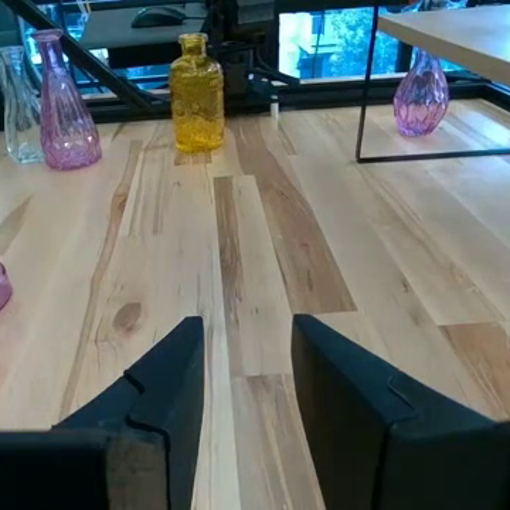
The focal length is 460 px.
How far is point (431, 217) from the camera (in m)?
0.400
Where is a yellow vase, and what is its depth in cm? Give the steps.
Location: (194, 72)
Opposite edges: (196, 34), (196, 150)
Size in pixels = 150 - 34 = 116 px
Actual size: about 13.0 cm
Distance from the camera = focal length * actual size / size in pixels = 460 * 13.0 / 116 = 51.6 cm
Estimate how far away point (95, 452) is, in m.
0.035
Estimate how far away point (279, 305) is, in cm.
31.4
